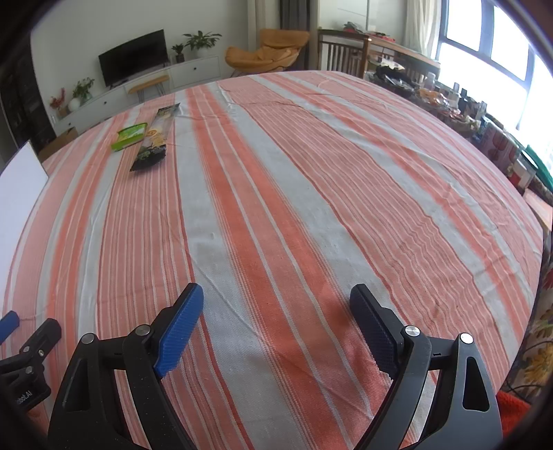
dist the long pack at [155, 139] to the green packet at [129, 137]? ~0.08 m
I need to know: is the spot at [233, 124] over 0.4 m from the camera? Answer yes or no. no
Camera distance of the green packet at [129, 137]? ~0.25 m
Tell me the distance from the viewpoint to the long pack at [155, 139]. ~0.22 m
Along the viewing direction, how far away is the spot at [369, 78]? ~0.61 m
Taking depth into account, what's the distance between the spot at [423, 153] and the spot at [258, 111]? ~0.25 m
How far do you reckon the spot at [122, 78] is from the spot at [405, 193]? ~3.09 m
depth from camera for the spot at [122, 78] ~1.64 m
